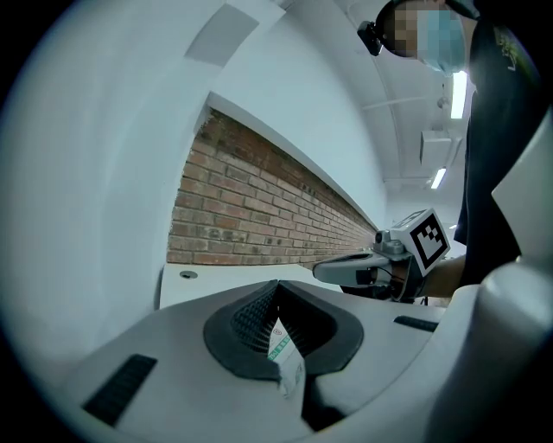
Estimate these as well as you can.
Question: From the camera, how far is the spot at (384,200)? (Unit: inches)
Answer: 114.7 inches

Question: Can you tell how far the spot at (218,291) is from the camera? (Unit: inches)
Answer: 14.8 inches

Question: How far apart, point to point, are the spot at (218,291) and the spot at (219,188)? (Unit: inches)
Answer: 16.7 inches

